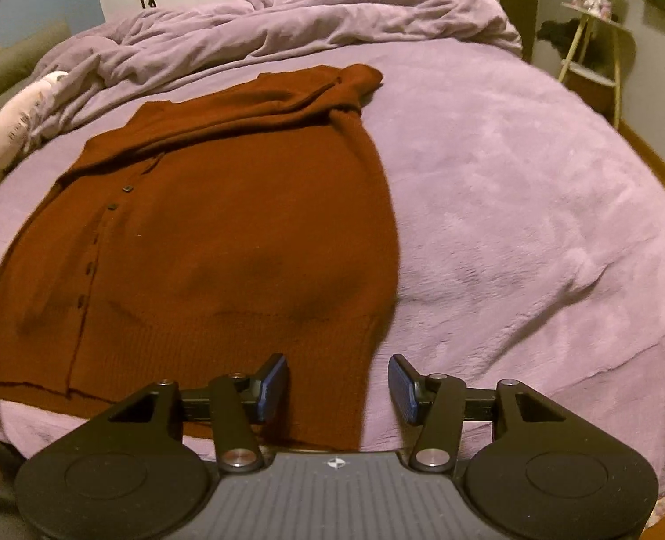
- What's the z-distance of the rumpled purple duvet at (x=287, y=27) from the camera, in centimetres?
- around 56.9 cm
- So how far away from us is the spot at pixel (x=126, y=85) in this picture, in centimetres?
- around 62.3 cm
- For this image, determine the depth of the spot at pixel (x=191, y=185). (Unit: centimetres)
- around 25.6 cm
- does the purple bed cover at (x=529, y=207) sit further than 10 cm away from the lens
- yep
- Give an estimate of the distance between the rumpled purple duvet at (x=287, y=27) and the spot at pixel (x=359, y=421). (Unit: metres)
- around 0.750 m
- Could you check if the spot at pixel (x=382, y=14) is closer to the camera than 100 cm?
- yep
